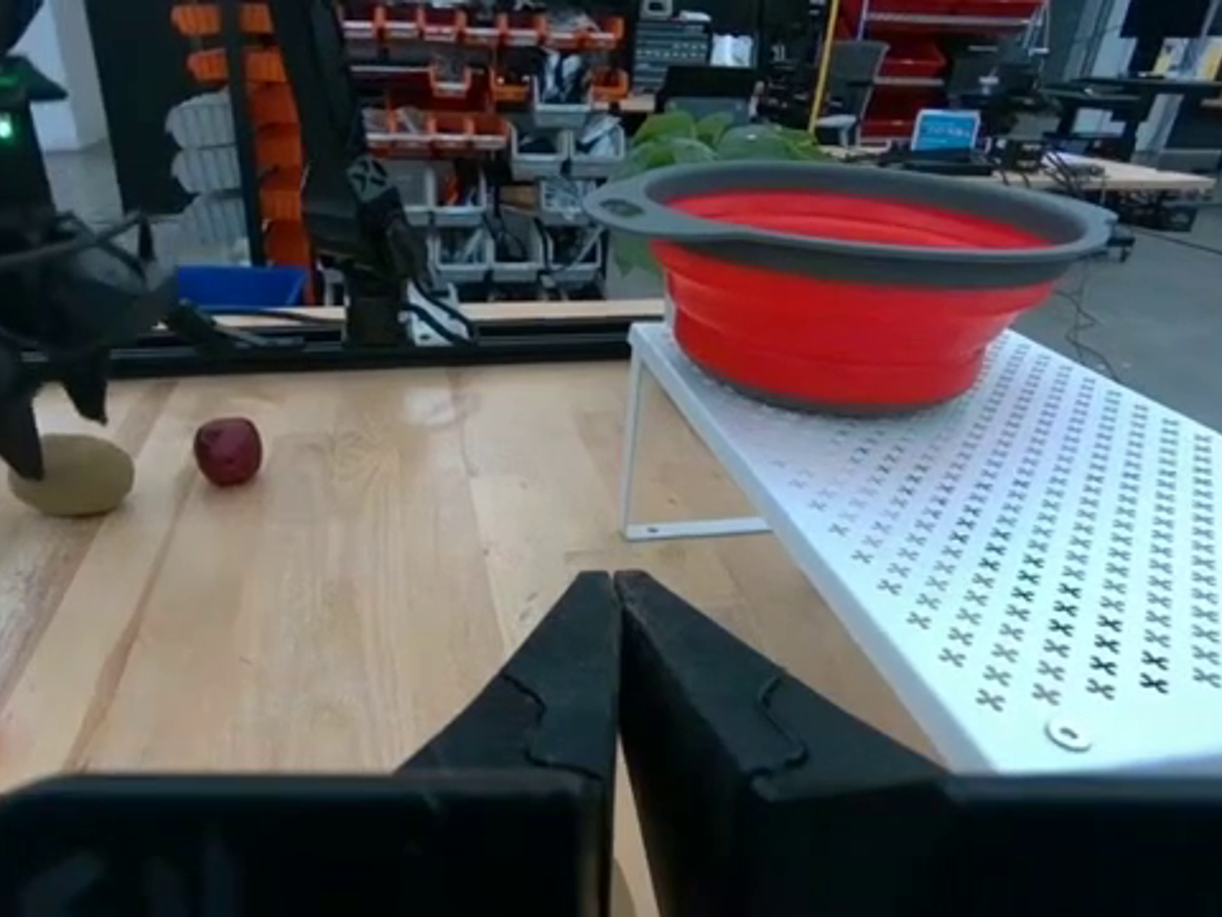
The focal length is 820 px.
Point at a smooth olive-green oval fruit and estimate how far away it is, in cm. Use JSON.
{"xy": [85, 485], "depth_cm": 50.4}
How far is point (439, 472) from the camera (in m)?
0.585
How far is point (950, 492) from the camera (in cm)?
29.9
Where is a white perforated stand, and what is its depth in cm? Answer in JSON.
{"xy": [1070, 561], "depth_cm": 26.1}
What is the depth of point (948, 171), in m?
2.473
